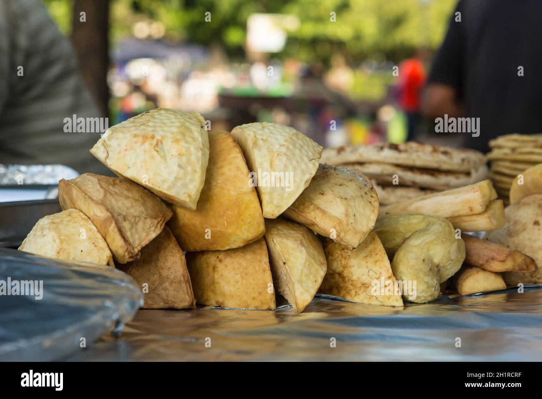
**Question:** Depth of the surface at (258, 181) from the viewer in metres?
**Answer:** 0.866

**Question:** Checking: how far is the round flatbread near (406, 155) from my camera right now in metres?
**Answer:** 1.151

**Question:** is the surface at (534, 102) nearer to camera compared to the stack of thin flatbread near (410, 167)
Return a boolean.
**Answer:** false

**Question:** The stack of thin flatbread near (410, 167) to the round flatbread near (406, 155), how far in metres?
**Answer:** 0.020

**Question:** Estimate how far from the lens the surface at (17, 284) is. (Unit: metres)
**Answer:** 0.776

